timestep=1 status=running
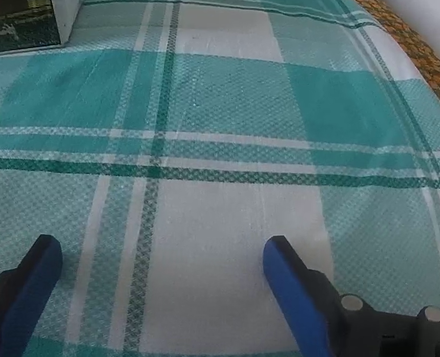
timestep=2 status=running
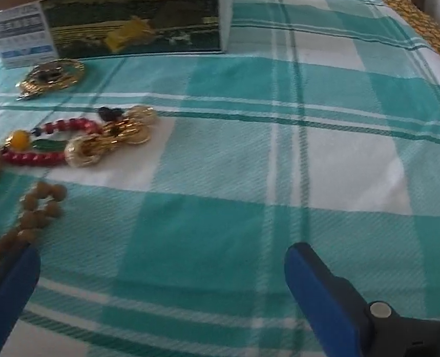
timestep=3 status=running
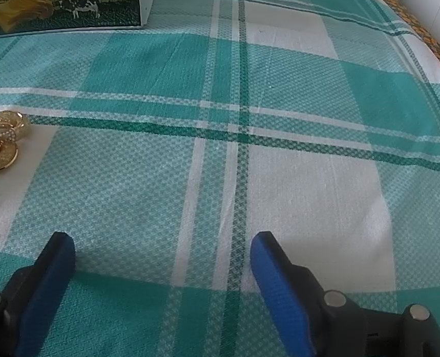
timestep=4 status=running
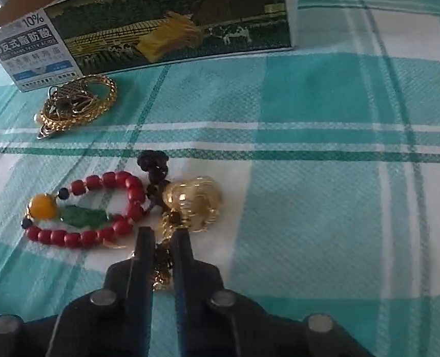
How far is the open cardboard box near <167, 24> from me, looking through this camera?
212 millimetres
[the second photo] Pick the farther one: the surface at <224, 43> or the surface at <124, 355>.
the surface at <224, 43>
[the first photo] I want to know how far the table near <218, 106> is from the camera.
171 millimetres
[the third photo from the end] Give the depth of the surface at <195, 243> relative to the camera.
171 millimetres
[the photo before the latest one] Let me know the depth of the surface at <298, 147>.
163 millimetres
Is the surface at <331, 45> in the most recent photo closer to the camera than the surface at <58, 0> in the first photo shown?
no
